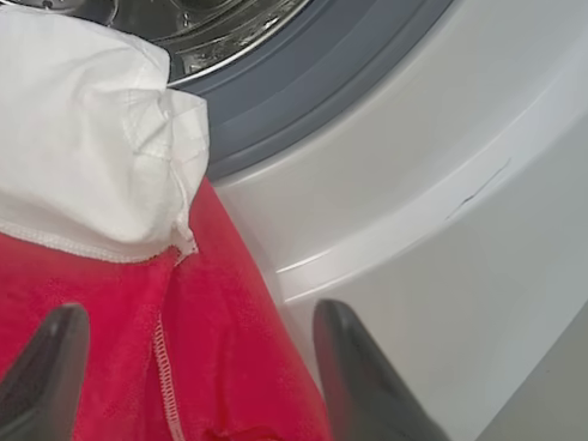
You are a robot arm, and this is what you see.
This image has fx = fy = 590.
Find the distance between the surface at (531, 283) and the camera. -> ~318 mm
The surface at (535, 312) or the surface at (440, 90), farther from camera? -> the surface at (535, 312)
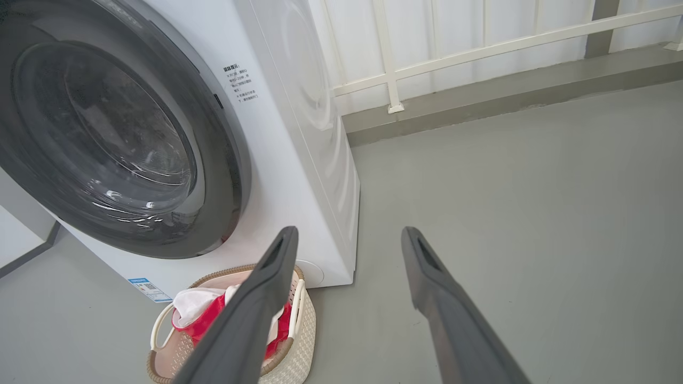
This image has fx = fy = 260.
Find the distance between the surface at (60, 100) and the camera. -> ~409 mm
The surface at (211, 314) or the surface at (93, 313), farther from camera? -> the surface at (93, 313)
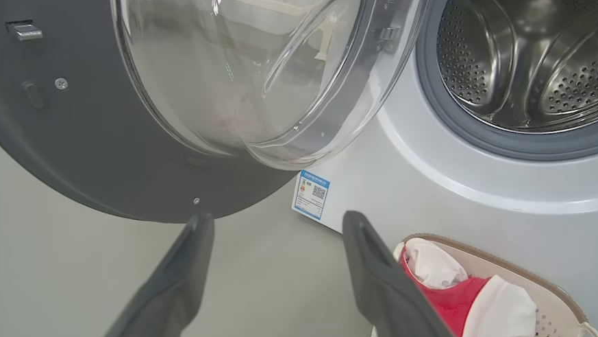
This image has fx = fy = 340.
Find the distance between the surface at (526, 158) and the camera. -> ~499 mm
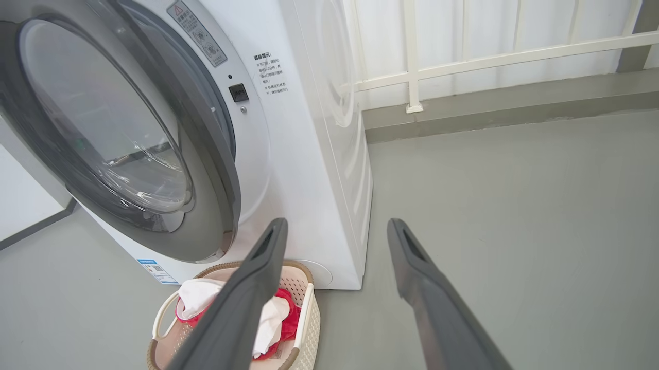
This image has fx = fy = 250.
Find the distance between the surface at (389, 78) and the camera. -> ~1116 mm
